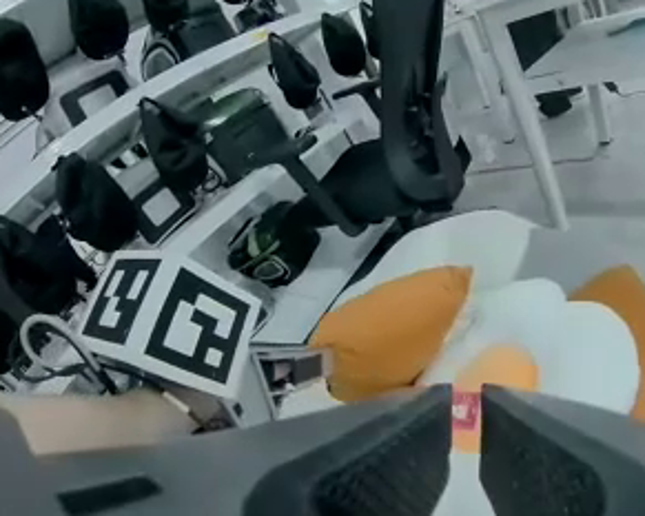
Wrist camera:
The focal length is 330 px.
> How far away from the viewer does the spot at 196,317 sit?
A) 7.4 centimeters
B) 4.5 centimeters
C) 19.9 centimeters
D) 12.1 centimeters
C)
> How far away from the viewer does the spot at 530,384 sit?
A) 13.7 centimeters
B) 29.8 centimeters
B)
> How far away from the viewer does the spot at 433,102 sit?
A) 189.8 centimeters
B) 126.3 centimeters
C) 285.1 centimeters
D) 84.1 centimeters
D)
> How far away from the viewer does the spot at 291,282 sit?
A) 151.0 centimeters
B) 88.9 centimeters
A)
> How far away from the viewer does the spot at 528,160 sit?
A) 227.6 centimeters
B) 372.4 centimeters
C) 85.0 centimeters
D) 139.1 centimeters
D)
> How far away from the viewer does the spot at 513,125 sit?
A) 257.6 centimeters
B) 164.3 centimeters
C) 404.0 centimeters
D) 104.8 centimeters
B)
